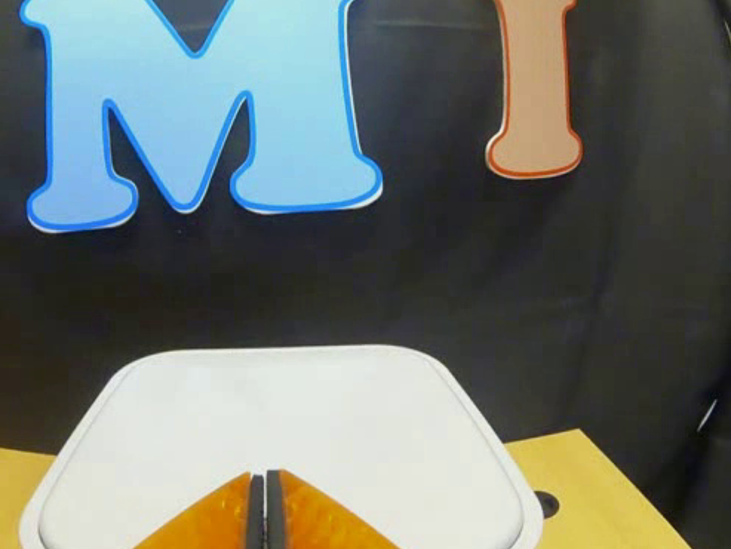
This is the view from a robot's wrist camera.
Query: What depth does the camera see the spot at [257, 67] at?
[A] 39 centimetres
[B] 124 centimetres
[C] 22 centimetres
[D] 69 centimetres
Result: A
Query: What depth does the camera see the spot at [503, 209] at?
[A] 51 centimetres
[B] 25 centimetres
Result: A
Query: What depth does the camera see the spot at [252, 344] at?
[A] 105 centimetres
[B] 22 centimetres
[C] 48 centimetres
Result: C
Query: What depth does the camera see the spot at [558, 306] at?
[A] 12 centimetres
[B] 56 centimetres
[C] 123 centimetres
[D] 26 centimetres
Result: B
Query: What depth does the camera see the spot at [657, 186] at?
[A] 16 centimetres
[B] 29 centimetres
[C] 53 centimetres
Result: C
